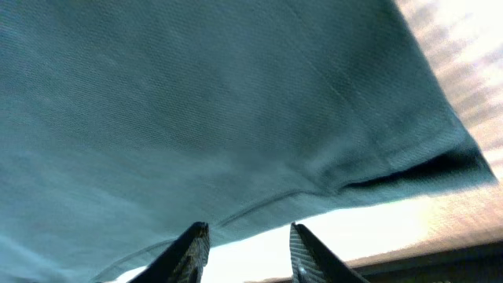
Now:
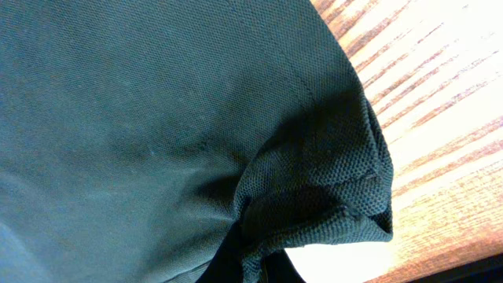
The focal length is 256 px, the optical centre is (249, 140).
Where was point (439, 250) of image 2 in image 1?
[485, 228]
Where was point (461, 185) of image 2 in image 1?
out of view
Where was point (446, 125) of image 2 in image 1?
out of view
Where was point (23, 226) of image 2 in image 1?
[16, 211]
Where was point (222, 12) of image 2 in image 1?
out of view
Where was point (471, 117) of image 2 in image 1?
out of view
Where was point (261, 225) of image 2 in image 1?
on the gripper
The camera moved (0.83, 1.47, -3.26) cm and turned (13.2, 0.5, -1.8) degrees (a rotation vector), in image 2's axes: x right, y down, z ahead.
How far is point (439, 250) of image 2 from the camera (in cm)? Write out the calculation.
In image 1: (485, 228)
Lens distortion: small
Without the rotation = (485, 228) rotated by (-13.2, -0.5, 1.8) degrees = (505, 309)
Parallax in x = 505 - 439 = 66 px
Pixels from centre = 505 - 249 = 256 px
Depth = (focal length × move right - pixels from centre × move ahead) / parallax = (256 × 0.83 - 256 × (-3.26)) / 66 = (212.48 - (-834.56)) / 66 = 1047.04 / 66 = 15.9 cm
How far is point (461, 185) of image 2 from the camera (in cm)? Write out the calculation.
In image 1: out of view, so can't triangulate
Depth by eye ≈ 12.7 cm
